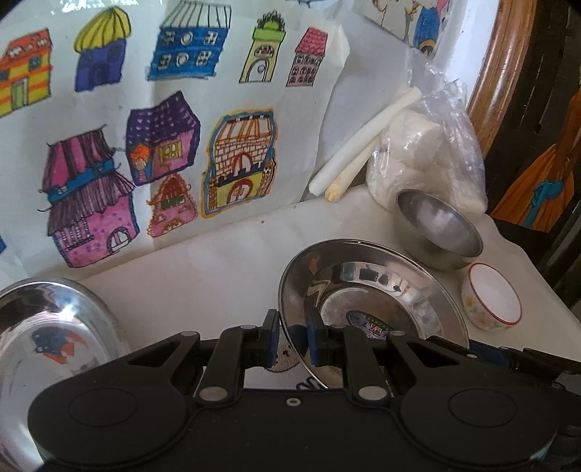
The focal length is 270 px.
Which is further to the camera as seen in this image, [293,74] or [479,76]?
[479,76]

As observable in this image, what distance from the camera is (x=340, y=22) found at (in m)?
0.194

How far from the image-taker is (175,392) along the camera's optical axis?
56mm

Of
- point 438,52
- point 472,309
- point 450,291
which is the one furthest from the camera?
point 438,52

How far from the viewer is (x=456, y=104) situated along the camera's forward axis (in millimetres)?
271

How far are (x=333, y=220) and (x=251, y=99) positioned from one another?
17.1 centimetres

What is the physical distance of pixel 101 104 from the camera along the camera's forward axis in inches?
4.79

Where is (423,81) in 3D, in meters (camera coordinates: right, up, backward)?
(0.194, 0.253, -0.312)

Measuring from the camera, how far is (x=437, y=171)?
1.058ft

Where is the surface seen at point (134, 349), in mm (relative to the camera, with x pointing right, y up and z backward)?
(-112, -69, -158)

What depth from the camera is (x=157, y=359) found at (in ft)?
0.251

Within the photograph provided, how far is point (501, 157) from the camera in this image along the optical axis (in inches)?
21.48

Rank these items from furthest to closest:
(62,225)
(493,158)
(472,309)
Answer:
(493,158), (472,309), (62,225)

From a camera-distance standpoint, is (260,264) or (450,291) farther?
(450,291)

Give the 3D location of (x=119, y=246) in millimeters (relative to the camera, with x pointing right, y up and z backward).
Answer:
(-150, 4, -201)

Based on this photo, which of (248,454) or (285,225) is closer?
(248,454)

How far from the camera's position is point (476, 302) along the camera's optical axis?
0.739 ft

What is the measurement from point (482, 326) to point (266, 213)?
0.270 meters

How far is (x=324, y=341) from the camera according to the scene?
10.5 cm

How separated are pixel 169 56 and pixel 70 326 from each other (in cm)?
19.5

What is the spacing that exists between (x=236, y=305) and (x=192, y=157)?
4.96 inches

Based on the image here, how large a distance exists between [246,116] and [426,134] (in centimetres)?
22.3

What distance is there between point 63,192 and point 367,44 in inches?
13.02
